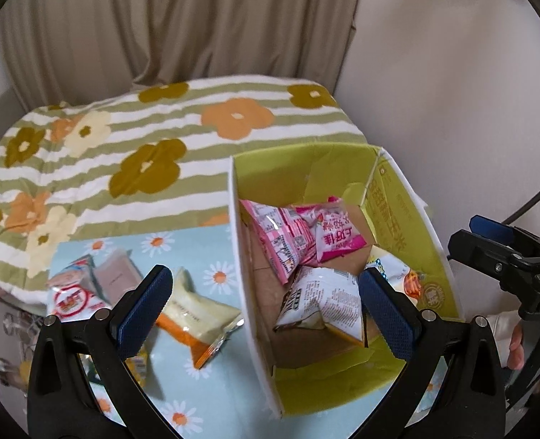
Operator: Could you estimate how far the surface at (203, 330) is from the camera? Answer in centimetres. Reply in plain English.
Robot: Maybe 23.6 cm.
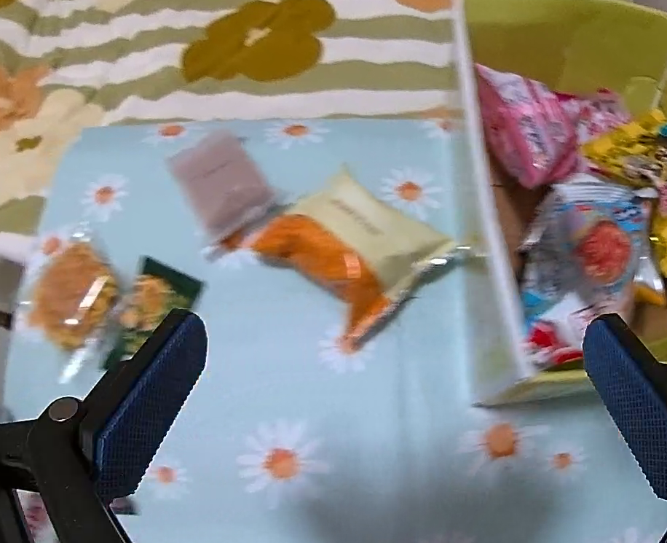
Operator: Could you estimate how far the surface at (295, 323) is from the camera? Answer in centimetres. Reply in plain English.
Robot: Maybe 34.1 cm.
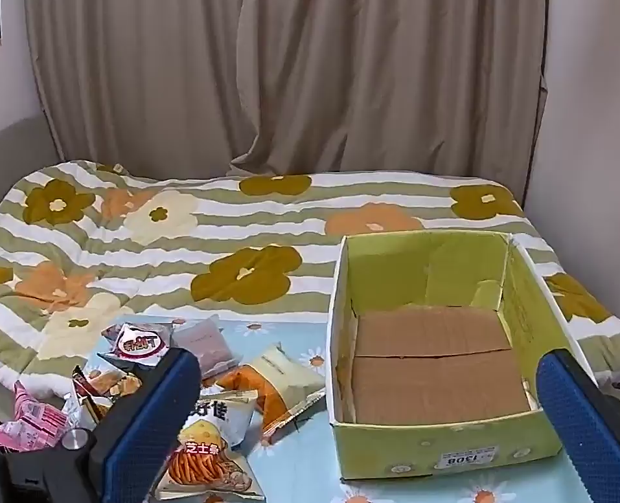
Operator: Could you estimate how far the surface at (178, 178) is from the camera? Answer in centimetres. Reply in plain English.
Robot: Maybe 177.6 cm.
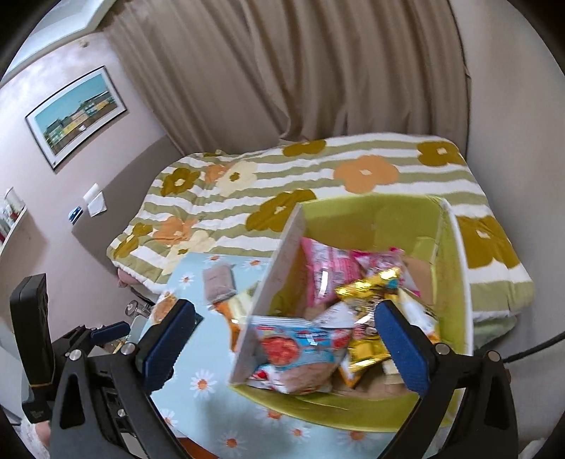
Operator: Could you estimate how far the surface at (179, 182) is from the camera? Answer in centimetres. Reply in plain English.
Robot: Maybe 132.8 cm.
